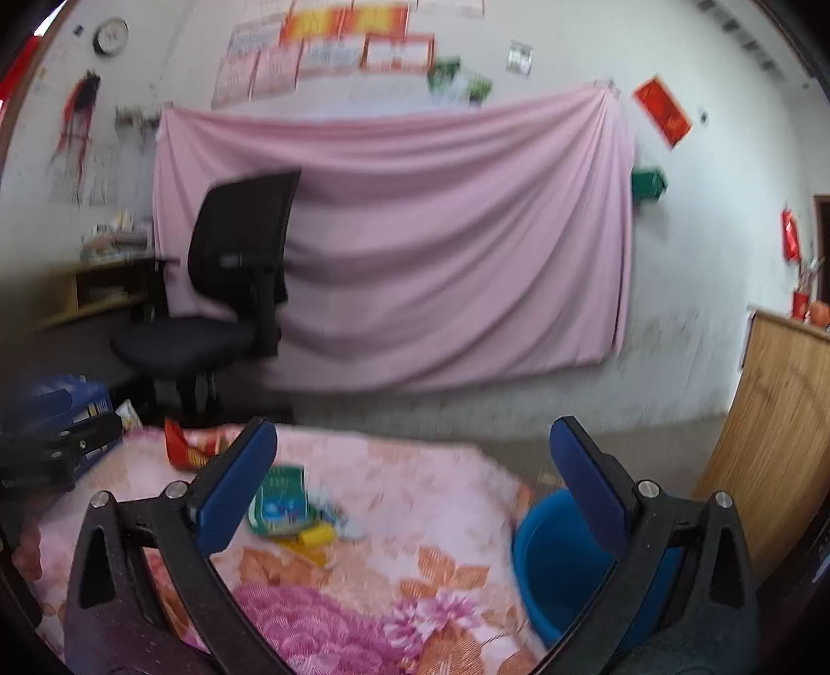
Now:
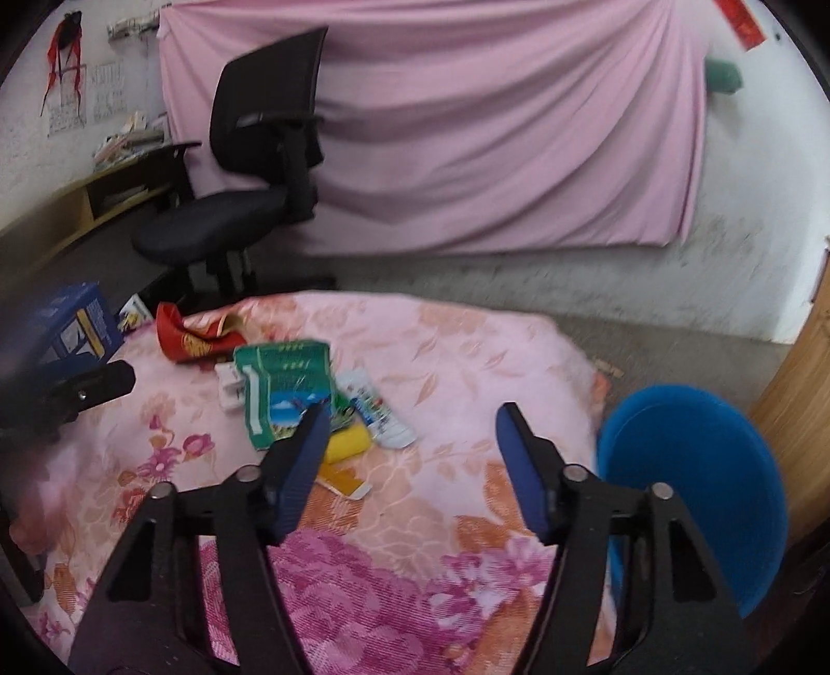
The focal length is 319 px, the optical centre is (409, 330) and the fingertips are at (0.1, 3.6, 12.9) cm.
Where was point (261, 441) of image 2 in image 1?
[258, 532]
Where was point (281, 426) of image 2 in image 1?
[270, 521]
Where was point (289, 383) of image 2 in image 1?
[276, 494]
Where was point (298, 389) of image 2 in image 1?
[282, 497]
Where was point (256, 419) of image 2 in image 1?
[253, 516]
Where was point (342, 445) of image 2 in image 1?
[314, 536]
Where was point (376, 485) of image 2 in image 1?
[341, 561]
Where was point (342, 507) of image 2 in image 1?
[318, 573]
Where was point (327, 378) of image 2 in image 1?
[302, 492]
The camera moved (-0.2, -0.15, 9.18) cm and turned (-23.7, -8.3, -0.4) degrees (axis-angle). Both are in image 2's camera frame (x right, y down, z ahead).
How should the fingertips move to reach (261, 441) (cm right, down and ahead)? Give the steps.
In image 1: (258, 532)
Lens distortion: too large to triangulate
Depth ≈ 15.7 cm
Right of the camera ≈ -8.2 cm
Down from the camera ≈ 6.2 cm
Offset = (right, down, depth) - fingertips = (-8.2, 6.2, 15.7) - (0.1, 3.6, 12.9) = (-8.3, 2.6, 2.8) cm
Between the fingers? no
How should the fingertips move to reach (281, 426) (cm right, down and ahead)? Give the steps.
In image 1: (270, 521)
Lens distortion: too large to triangulate
Depth ≈ 17.0 cm
Right of the camera ≈ -7.4 cm
Down from the camera ≈ 5.6 cm
Offset = (right, down, depth) - fingertips = (-7.4, 5.6, 17.0) - (0.1, 3.6, 12.9) = (-7.5, 2.0, 4.1) cm
Between the fingers? no
